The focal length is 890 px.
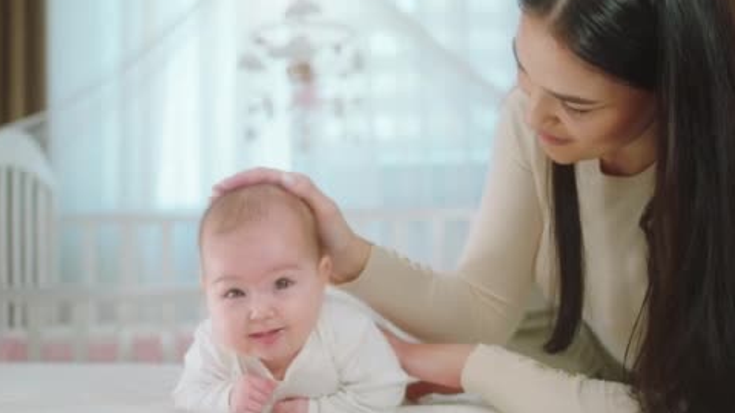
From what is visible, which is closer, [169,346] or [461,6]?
[169,346]

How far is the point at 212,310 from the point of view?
93 centimetres

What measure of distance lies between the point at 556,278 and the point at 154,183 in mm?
1681

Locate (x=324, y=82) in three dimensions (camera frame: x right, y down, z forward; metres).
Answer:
(-0.12, -0.35, 2.50)

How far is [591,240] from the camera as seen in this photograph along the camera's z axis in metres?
1.07

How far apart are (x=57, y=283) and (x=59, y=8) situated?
847 mm

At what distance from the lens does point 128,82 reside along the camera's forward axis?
245cm

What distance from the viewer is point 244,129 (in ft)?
8.22

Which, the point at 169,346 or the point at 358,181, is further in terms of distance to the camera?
the point at 358,181

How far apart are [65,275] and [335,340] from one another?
74.0 inches

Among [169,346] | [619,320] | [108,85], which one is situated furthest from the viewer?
[108,85]

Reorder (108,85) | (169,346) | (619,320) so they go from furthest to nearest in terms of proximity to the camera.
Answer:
(108,85) > (169,346) > (619,320)

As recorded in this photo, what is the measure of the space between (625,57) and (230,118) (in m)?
1.82

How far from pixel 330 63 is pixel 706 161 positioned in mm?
1766

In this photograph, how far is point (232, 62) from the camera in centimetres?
256

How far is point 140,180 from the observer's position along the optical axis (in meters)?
2.56

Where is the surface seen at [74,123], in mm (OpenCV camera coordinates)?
(-814, -230, 2453)

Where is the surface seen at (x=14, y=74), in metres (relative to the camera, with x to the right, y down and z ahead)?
(-1.06, -0.40, 2.65)

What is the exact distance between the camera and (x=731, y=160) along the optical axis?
820mm

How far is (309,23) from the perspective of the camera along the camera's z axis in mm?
2477

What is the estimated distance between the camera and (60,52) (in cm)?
270

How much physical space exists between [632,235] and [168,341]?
4.24 feet

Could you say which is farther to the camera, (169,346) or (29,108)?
(29,108)
